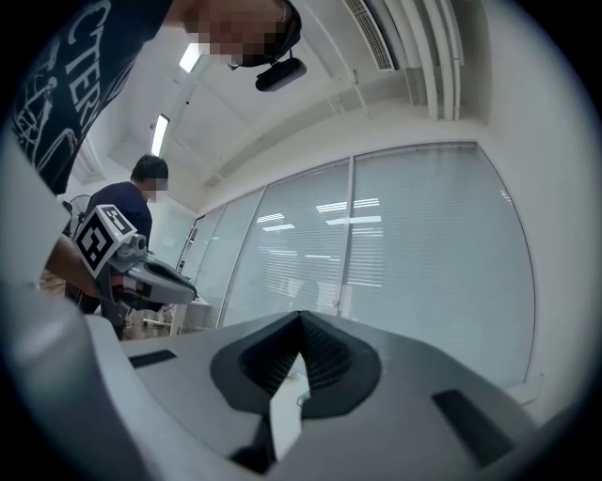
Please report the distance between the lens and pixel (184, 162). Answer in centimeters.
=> 279.4
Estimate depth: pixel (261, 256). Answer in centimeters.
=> 118.5
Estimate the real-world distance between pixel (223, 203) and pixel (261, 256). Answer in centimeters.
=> 178.8
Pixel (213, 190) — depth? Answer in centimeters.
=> 342.1
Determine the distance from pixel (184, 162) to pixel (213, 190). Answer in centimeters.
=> 106.6
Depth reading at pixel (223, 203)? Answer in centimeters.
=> 235.5
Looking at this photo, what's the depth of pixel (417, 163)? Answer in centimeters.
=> 78.4
